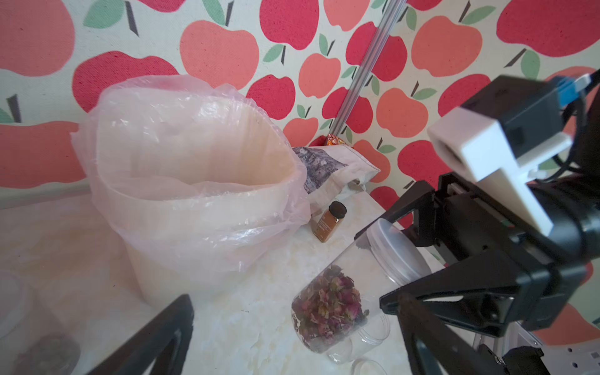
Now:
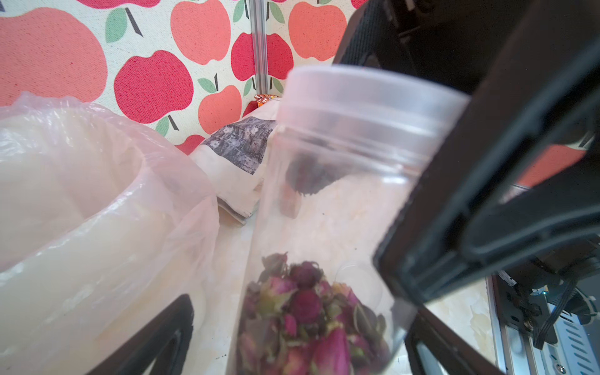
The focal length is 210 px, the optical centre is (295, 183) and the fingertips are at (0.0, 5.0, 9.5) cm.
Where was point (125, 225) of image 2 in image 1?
[282, 196]
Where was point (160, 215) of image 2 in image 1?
[290, 198]
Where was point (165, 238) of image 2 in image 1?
[289, 212]
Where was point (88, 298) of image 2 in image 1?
[253, 223]
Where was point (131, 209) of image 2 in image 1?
[288, 190]
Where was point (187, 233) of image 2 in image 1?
[298, 216]
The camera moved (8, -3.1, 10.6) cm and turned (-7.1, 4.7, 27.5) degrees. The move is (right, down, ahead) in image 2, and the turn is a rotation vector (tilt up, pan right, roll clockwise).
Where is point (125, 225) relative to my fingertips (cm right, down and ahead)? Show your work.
Match in image 1: (282, 196)
Lens distortion: small
Without the rotation = (282, 196) rotated by (7.1, -4.7, -27.5) degrees = (267, 180)
Shift in x = 267 - 125 = 142 px
Pixels from centre = 267 - 295 = -28 px
Depth = (focal length * move right - pixels from centre * move ahead) / shift = (210 * 8 - (-28) * 10.6) / 142 = (1680 - (-296.8)) / 142 = 1976.8 / 142 = 13.9 cm
Right of the camera ≈ -11.3 cm
Down from the camera ≈ 2.6 cm
From the fingertips = (right, down, depth) - fingertips = (-11.3, 2.6, 13.9) - (0.0, 5.0, 9.5) = (-11.3, -2.4, 4.4) cm
Would closing now pinch that exact spot? no
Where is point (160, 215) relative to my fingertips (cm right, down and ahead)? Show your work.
Match in image 1: (290, 198)
Lens distortion: small
Without the rotation = (290, 198) rotated by (7.1, -4.7, -27.5) degrees = (275, 178)
Shift in x = 275 - 160 = 115 px
Pixels from centre = 275 - 295 = -20 px
Depth = (focal length * move right - pixels from centre * move ahead) / shift = (210 * 8 - (-20) * 10.6) / 115 = (1680 - (-212)) / 115 = 1892 / 115 = 16.5 cm
Right of the camera ≈ -10.7 cm
Down from the camera ≈ 2.3 cm
From the fingertips = (right, down, depth) - fingertips = (-10.7, 2.3, 16.5) - (0.0, 5.0, 9.5) = (-10.7, -2.7, 7.0) cm
Would closing now pinch that exact spot? no
